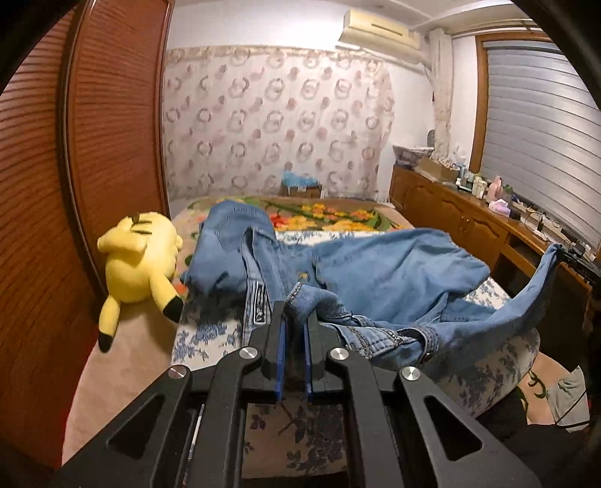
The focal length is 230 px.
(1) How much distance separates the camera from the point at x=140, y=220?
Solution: around 26.0 in
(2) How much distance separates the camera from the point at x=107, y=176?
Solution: around 23.3 in
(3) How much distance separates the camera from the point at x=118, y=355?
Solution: around 16.1 in
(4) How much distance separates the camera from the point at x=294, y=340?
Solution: around 4.2 in
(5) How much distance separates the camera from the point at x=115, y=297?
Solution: around 18.8 in
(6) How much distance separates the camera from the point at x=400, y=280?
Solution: around 13.7 in
